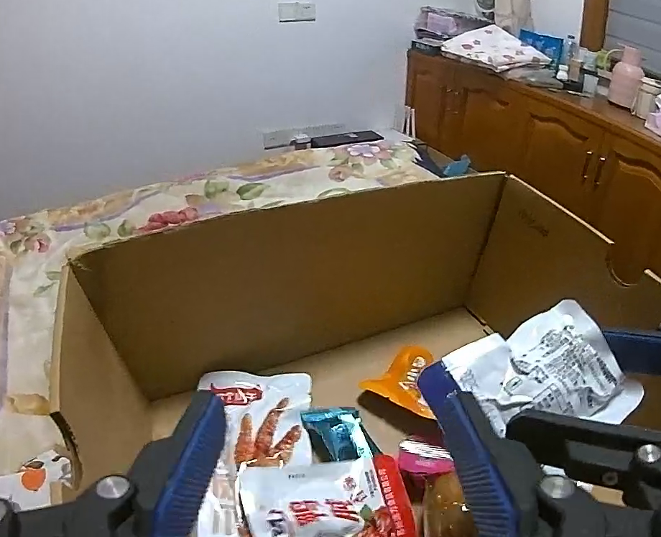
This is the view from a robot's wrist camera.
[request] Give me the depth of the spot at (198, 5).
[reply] 5.0 feet
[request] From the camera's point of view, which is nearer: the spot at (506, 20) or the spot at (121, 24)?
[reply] the spot at (121, 24)
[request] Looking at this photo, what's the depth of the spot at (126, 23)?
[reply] 4.7 feet
